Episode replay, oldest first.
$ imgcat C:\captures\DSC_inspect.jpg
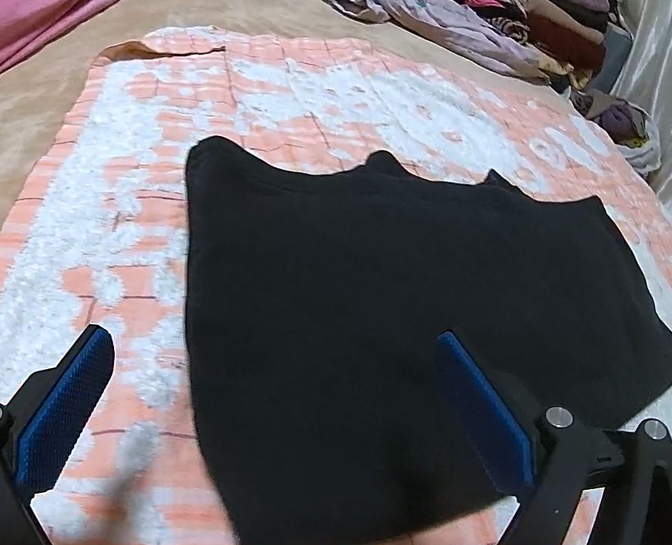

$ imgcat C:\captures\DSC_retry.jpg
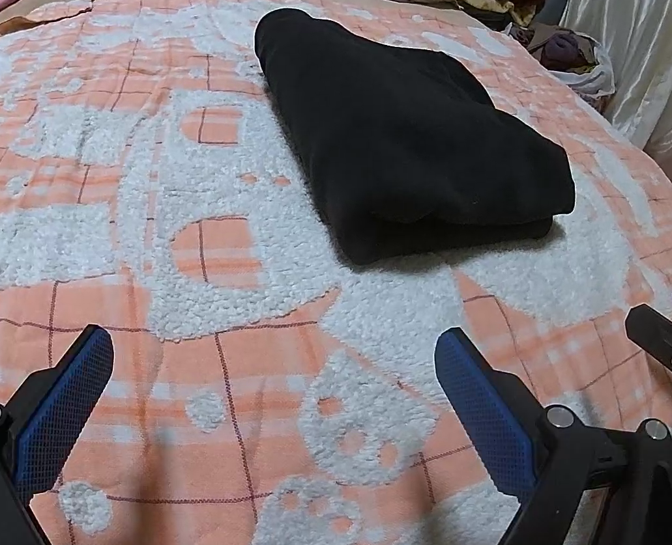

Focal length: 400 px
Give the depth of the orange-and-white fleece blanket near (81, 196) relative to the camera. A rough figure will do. 21cm
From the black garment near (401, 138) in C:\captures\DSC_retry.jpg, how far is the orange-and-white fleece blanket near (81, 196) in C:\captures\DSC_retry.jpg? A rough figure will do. 19cm
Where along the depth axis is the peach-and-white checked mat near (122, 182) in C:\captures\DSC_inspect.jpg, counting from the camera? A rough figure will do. 24cm
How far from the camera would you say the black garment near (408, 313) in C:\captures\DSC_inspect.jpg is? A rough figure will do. 21cm
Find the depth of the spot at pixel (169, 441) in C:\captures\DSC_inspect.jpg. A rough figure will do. 15cm
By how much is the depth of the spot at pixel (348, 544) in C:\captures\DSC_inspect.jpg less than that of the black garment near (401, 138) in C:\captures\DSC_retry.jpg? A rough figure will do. 7cm
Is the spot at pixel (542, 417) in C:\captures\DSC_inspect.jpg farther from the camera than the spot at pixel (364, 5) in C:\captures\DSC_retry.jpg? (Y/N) N
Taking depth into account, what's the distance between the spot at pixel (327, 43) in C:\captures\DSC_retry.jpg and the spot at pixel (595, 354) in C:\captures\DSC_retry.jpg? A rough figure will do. 30cm
